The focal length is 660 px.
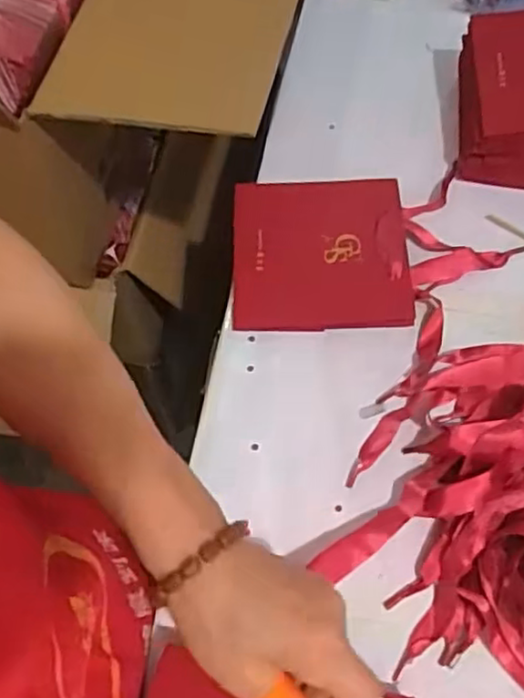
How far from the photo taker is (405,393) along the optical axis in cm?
48.4

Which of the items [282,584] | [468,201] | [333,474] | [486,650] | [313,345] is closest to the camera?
[282,584]

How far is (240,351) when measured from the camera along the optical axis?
50.9 cm

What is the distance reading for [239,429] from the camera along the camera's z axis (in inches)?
18.93

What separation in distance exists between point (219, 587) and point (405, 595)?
176mm

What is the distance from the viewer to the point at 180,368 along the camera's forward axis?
2.690 ft

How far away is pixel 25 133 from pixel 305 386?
0.333 meters

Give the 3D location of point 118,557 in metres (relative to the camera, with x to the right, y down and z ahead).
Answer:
(-0.092, 0.135, 0.438)

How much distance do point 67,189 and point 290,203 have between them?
23.3cm

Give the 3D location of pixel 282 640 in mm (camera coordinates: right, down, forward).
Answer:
(10, 126, 286)

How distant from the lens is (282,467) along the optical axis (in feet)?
1.534

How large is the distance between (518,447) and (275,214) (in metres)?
0.268

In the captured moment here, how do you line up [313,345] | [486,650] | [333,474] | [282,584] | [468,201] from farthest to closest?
[468,201], [313,345], [333,474], [486,650], [282,584]

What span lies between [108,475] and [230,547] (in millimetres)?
65

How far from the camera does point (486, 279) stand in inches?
21.17

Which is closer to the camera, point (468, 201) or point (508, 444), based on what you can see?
point (508, 444)

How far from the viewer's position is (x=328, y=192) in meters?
0.558

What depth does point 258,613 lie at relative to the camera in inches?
11.45

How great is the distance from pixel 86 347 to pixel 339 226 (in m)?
0.280

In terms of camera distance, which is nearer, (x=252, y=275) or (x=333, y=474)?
(x=333, y=474)

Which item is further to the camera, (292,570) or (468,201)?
(468,201)

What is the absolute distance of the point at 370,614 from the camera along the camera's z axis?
16.44 inches

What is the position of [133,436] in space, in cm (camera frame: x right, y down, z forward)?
(-6.0, 4.2, 32.2)
